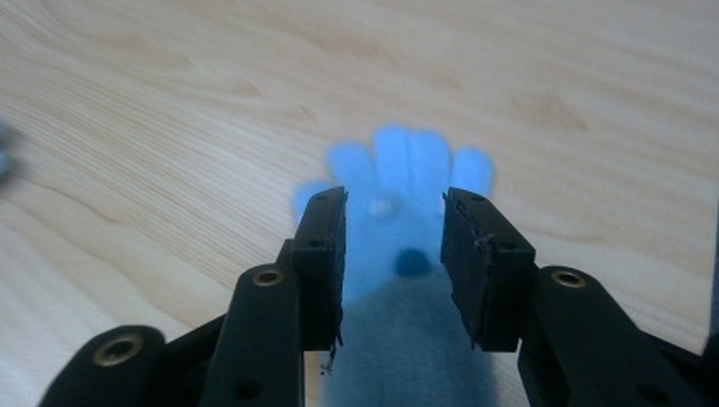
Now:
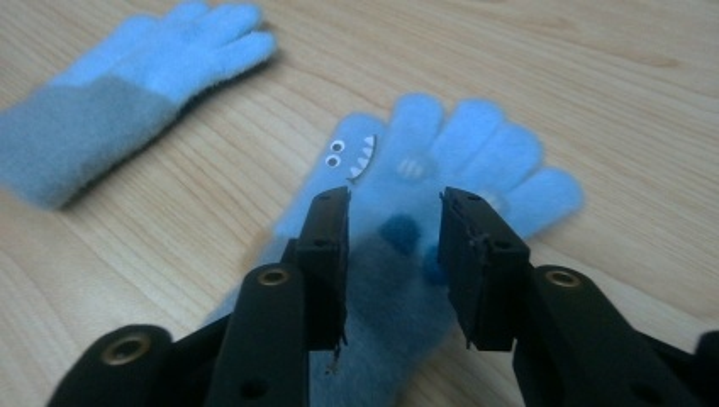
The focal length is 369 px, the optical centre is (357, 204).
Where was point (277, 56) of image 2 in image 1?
[12, 169]
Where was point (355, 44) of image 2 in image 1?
[101, 150]
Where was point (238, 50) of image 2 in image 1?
out of view
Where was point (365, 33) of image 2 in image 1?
[115, 136]
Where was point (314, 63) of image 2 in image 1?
[54, 175]
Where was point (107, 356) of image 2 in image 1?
on the gripper
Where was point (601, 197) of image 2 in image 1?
hidden
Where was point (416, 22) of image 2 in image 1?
[168, 120]
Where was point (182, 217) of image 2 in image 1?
out of view
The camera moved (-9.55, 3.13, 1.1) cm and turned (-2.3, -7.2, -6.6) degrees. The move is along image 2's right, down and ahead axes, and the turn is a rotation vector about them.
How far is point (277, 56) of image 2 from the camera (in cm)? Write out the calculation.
Match in image 1: (12, 169)
Lens distortion: small
Corrected for the turn = (12, 169) rotated by (2.3, 7.2, 6.6) degrees = (95, 125)
Shift in x = 95 - 277 = -182 px
Pixels from centre = 95 - 357 = -262 px
Depth = (focal length · move right - pixels from centre · move ahead) / shift = (369 · (-9.55) - (-262) · 1.1) / (-182) = (-3523.95 - (-288.2)) / (-182) = -3235.75 / (-182) = 17.8 cm
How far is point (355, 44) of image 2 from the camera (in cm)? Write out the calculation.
Match in image 1: (101, 150)
Lens distortion: small
Corrected for the turn = (101, 150) rotated by (2.3, 7.2, 6.6) degrees = (171, 115)
Shift in x = 171 - 355 = -184 px
Pixels from centre = 171 - 357 = -186 px
Depth = (focal length · move right - pixels from centre · move ahead) / shift = (369 · (-9.55) - (-186) · 1.1) / (-184) = (-3523.95 - (-204.6)) / (-184) = -3319.35 / (-184) = 18.0 cm
